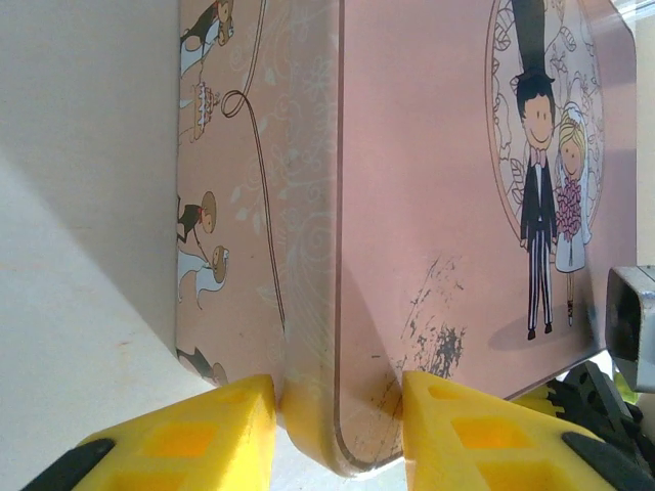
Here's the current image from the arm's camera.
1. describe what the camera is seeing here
A two-fingered gripper is at the corner of a scuffed pink tin decorated with cartoon wedding couples, over a pale surface.
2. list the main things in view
A pink tin with wedding drawings, two gripper fingers, a pale surface, and a grey metallic part at the right edge.
3. Report the depth value at the closed pink tin located at <430, 184>. [mm] A rough figure will do. Use a full sentence.
By my estimate, the closed pink tin located at <430, 184> is 103 millimeters from the camera.
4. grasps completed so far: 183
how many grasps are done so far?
183 grasps are done so far.
5. Give the depth of the point at <504, 303> relative to the camera. [mm] A rough figure will do. Use a full sentence.
In camera coordinates, the point at <504, 303> has a depth of 129 millimeters.
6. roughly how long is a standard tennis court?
It's about 23.8 metres long.
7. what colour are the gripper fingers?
They're yellow.
